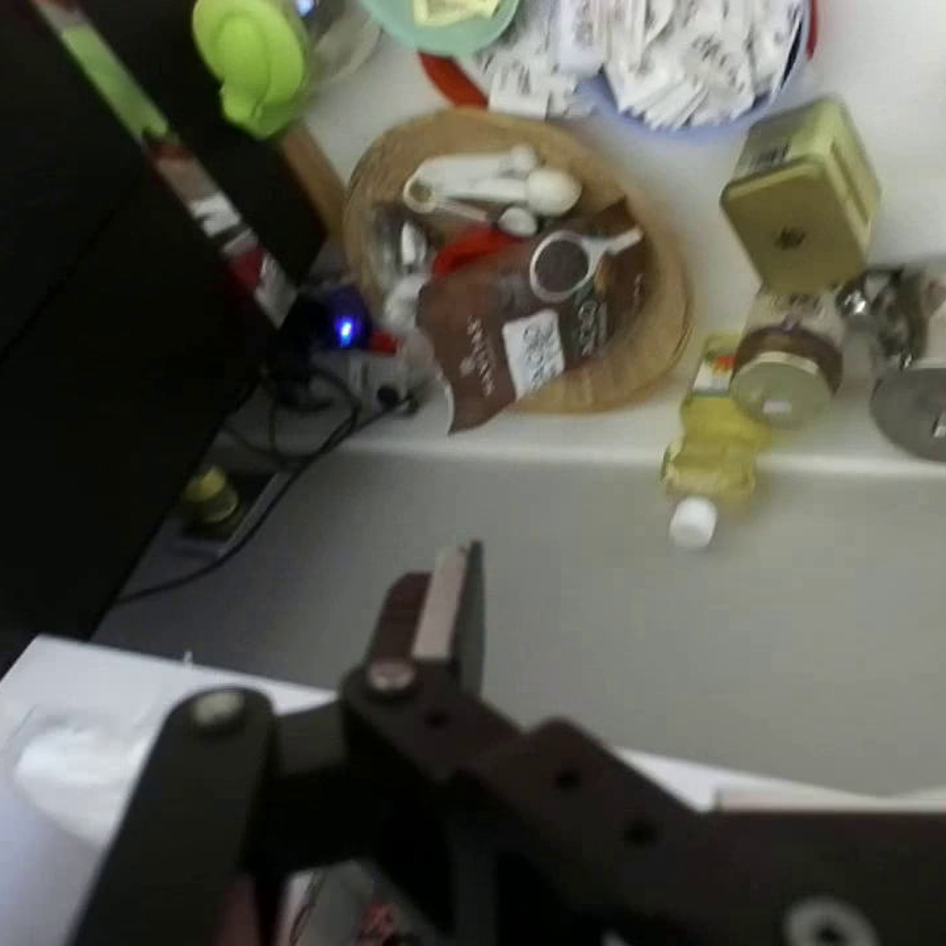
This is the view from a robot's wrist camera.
1. Longest side of the packet at (523, 313) — how long?
17.8 centimeters
